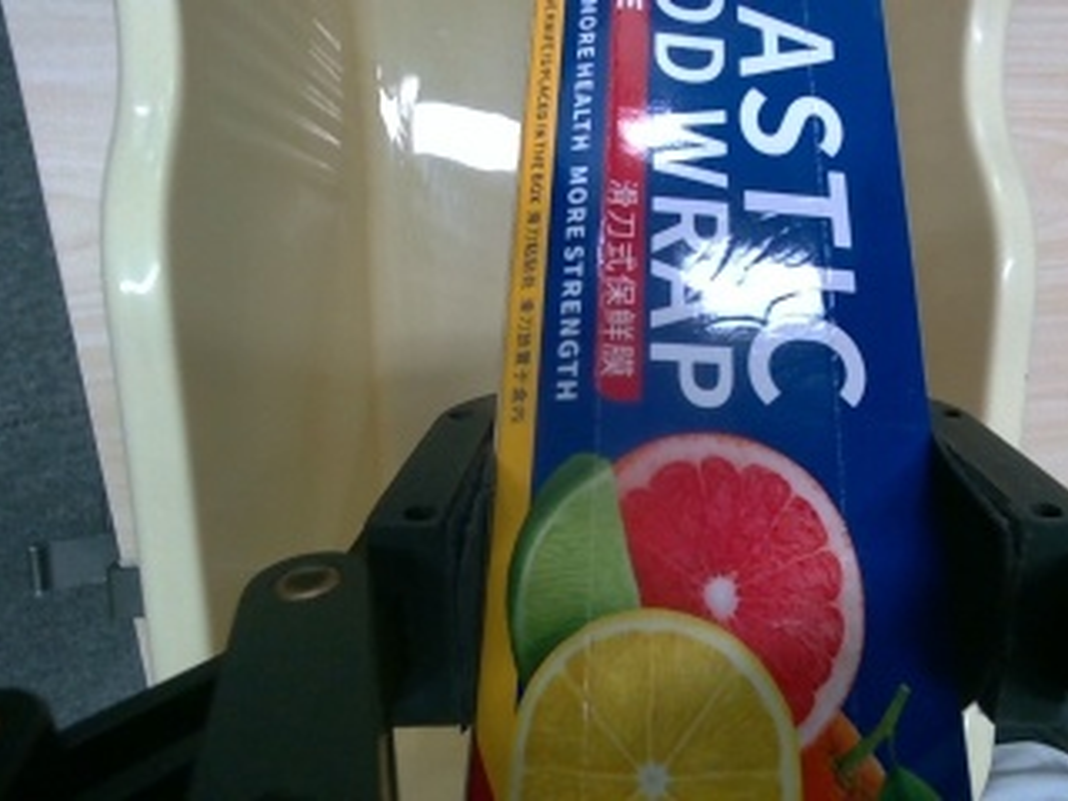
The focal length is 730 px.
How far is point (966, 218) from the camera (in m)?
0.151
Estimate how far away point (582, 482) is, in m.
0.082
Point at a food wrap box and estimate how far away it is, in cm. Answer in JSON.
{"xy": [715, 645], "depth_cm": 7.5}
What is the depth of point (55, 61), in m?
0.238
